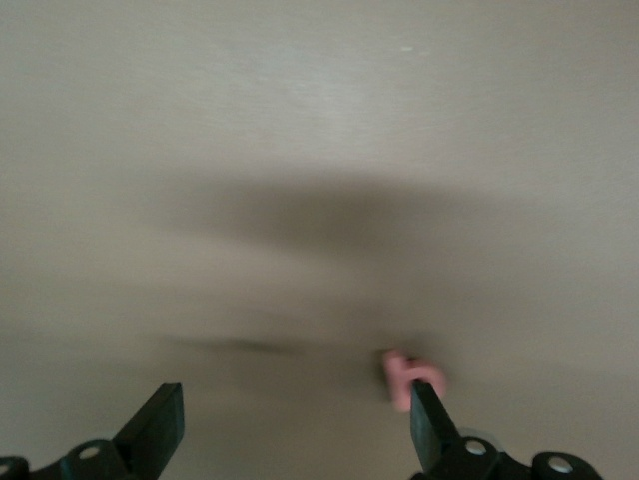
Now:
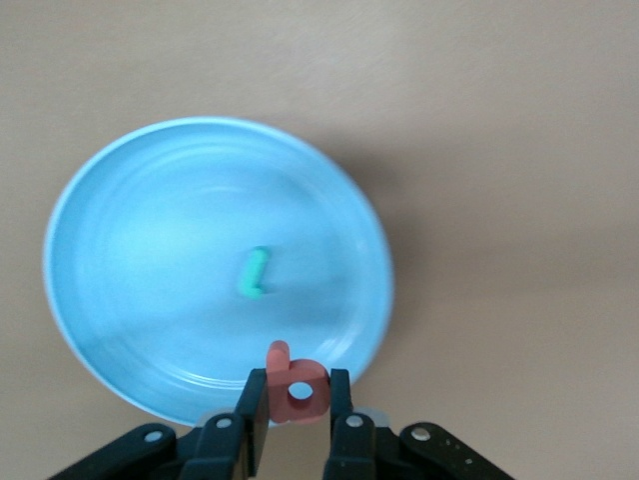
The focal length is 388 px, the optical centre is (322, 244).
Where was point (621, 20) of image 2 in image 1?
[215, 193]
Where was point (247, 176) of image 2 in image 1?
out of view
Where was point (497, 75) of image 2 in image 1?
[76, 199]
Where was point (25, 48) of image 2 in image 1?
out of view
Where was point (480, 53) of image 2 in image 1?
[59, 169]
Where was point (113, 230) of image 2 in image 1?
out of view
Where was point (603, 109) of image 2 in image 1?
[192, 277]
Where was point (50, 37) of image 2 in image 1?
out of view
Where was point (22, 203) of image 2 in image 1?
out of view
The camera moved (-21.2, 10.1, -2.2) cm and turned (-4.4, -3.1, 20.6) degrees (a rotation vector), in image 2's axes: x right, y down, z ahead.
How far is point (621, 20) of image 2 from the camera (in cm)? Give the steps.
Same point in image 1: (215, 193)
Lens distortion: small
With the camera's turn undone = (215, 193) rotated by (4.4, 3.1, -20.6) degrees = (220, 201)
Disparity in x = 220 − 621 = -401 px
Pixels from centre = 220 − 322 = -102 px
Depth = (focal length × move right − pixels from centre × move ahead) ÷ disparity = (388 × (-21.2) − (-102) × (-2.2)) ÷ (-401) = (-8225.6 − 224.4) ÷ (-401) = -8450 ÷ (-401) = 21.1 cm
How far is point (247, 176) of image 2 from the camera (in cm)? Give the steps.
Same point in image 1: out of view, so can't triangulate
Depth by eye ≈ 22.1 cm
